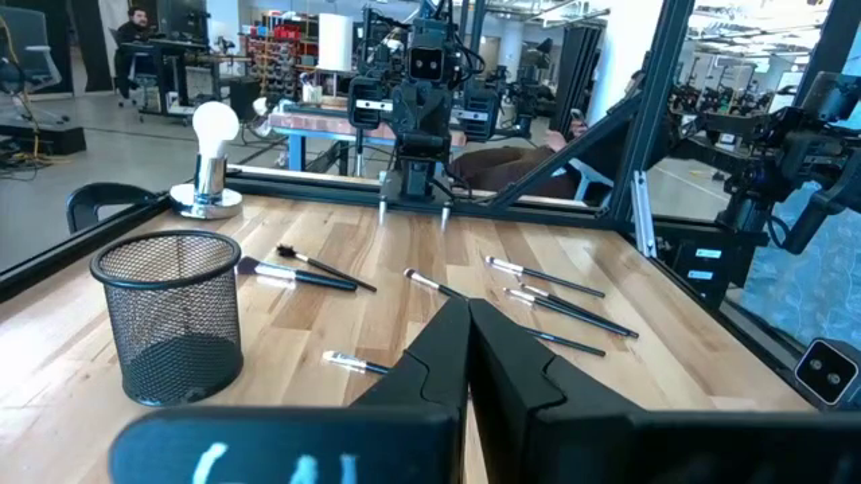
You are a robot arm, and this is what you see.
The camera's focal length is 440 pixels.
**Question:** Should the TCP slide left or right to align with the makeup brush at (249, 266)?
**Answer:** left

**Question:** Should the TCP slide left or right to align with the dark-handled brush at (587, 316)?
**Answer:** right

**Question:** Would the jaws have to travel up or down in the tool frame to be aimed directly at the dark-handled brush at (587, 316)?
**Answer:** down

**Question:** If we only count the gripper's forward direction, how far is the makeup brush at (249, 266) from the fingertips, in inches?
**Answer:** 14.3 in

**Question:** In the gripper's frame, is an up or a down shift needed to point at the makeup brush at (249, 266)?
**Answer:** down

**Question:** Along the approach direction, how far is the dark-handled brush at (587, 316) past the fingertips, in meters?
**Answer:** 0.324 m

